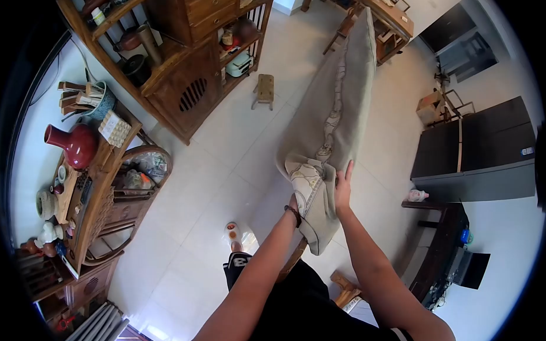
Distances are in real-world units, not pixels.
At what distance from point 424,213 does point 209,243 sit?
2.238 m

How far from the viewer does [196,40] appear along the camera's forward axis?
584 millimetres

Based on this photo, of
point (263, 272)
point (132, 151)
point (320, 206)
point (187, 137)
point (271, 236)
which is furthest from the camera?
point (187, 137)

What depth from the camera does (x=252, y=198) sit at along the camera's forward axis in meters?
1.405

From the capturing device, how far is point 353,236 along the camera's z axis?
43.1 cm

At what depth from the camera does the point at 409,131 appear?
1705 millimetres

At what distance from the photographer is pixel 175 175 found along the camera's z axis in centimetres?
133.0

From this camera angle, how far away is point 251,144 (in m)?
1.481

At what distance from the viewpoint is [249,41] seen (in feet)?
3.331

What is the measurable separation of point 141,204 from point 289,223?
1.237m

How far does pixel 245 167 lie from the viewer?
1.452 m

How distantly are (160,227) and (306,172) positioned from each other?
1356 mm

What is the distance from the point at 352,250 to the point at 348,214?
0.411 feet

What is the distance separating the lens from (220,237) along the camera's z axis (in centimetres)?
131.5

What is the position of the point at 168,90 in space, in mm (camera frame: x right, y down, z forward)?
(-501, -381, 697)

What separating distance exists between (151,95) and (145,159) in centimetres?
67.7

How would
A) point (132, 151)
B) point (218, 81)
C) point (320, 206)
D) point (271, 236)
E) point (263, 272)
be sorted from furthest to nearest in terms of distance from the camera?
point (218, 81)
point (132, 151)
point (320, 206)
point (271, 236)
point (263, 272)

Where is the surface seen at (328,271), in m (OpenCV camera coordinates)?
(0.524, 0.968, 1.478)

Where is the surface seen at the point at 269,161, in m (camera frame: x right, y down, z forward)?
(-0.032, -0.078, 1.486)

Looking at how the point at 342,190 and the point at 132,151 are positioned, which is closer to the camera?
the point at 342,190

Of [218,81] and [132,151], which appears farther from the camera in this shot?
[218,81]

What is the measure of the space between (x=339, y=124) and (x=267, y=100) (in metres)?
0.710
